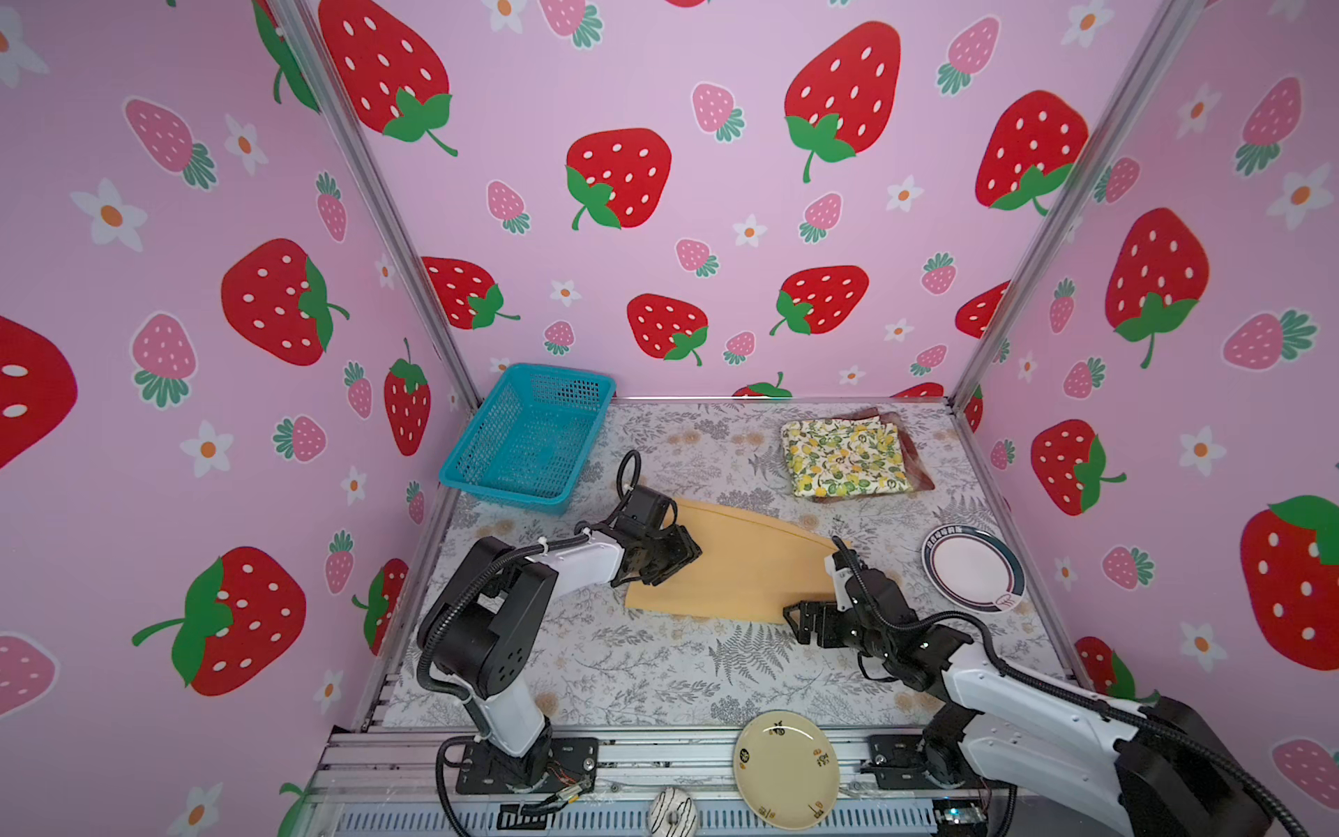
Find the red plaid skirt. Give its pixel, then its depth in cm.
(918, 478), 107.6 cm
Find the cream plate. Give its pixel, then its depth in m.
(787, 767), 0.750 m
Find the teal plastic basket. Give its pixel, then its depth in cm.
(528, 445), 115.8 cm
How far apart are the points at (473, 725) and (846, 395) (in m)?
1.059
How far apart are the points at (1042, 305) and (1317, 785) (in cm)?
78.2
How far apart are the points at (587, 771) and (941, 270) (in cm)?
109.2
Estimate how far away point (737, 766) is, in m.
0.745
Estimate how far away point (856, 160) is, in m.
0.862
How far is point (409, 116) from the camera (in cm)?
80.7
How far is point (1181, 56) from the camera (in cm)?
71.9
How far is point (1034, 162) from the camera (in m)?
0.869
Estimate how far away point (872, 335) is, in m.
1.142
